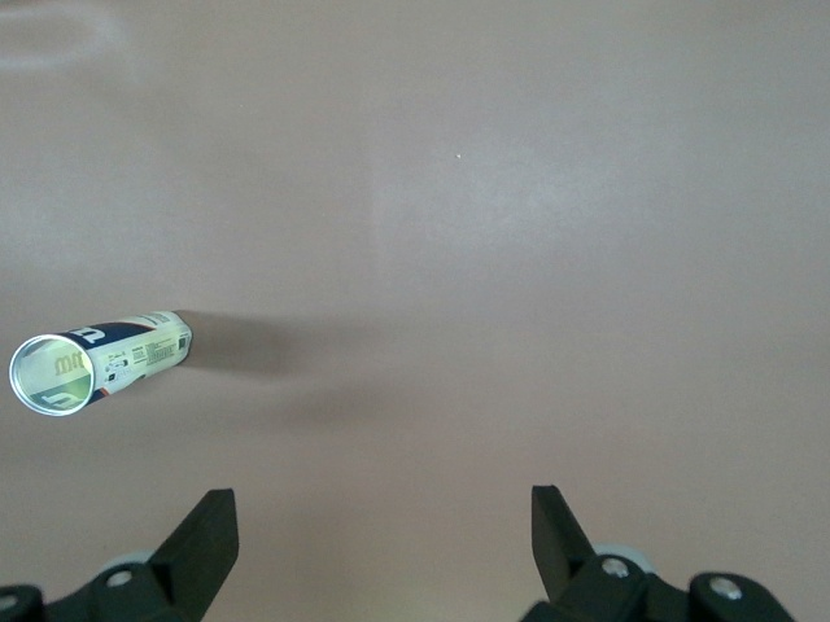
Query: Would the can make it through a 1.5 inches-wide passage? (yes/no)
Result: no
Query: What distance separates the can from the camera? In inches, please. Tell me briefly.
Result: The can sits about 18.1 inches away.
Query: Quick question, how long is the can? In inches, please. Tell me briefly.
Result: around 8.0 inches
